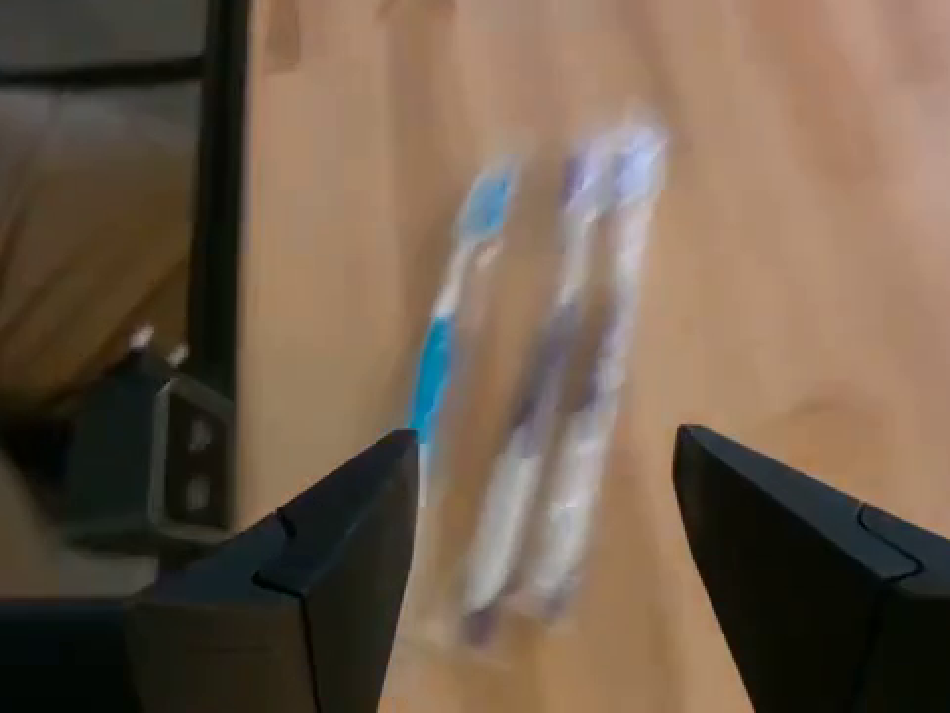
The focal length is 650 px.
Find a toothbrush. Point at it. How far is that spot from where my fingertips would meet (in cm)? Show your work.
Where the fingertips would meet: at (561, 461), depth ≈ 10.9 cm
Toothbrush: at (517, 464), depth ≈ 21.8 cm
Ahead = object depth - fingertip depth = 21.8 - 10.9 = 10.9 cm
Right of the fingertips ≈ -0.4 cm
Down from the fingertips ≈ 2.0 cm
Distance = √(ahead² + right² + down²) = √(10.9² + (-0.4)² + 2.0²) = 11.1 cm
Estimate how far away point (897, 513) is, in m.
0.214
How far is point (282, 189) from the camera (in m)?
0.260
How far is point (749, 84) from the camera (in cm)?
27.8
